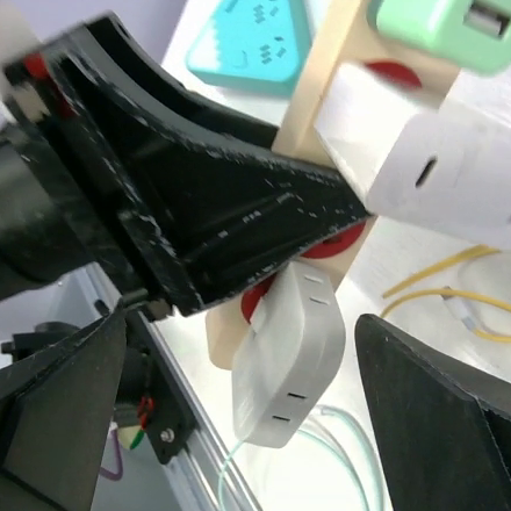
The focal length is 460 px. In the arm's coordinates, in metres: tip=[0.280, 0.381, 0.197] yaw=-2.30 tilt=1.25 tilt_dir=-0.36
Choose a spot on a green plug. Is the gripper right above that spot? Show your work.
Green plug: pixel (473, 24)
Going straight down, the gripper lands at: (281, 328)
Gap right in the picture ≈ 0.080 m
Gap up in the picture ≈ 0.065 m
Picture right, in the arm's axes = (cos(yaw), sin(yaw)) = (cos(-2.30), sin(-2.30)) = (-0.666, -0.746)
Picture up, in the arm's axes = (-sin(yaw), cos(yaw)) = (0.746, -0.666)
Move = gap right × picture right + gap up × picture up = 0.080 × (-0.666, -0.746) + 0.065 × (0.746, -0.666) = (-0.005, -0.103) m
New position = tip + move = (0.280, 0.381) + (-0.005, -0.103) = (0.275, 0.278) m
Length of the move = √((-0.005)² + (-0.103)²) = 0.103 m
Lined up (within 0.02 m)? 0.103 ≥ 0.02, so no
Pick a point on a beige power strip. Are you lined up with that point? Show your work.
Beige power strip: pixel (346, 38)
Going straight down, the gripper lands at: (281, 328)
Gap right in the picture ≈ 0.040 m
Gap up in the picture ≈ 0.090 m
Picture right, in the arm's axes = (cos(yaw), sin(yaw)) = (cos(-2.30), sin(-2.30)) = (-0.666, -0.746)
Picture up, in the arm's axes = (-sin(yaw), cos(yaw)) = (0.746, -0.666)
Move = gap right × picture right + gap up × picture up = 0.040 × (-0.666, -0.746) + 0.090 × (0.746, -0.666) = (0.040, -0.090) m
New position = tip + move = (0.280, 0.381) + (0.040, -0.090) = (0.320, 0.291) m
Length of the move = √(0.040² + (-0.090)²) = 0.098 m
Lined up (within 0.02 m)? 0.098 ≥ 0.02, so no
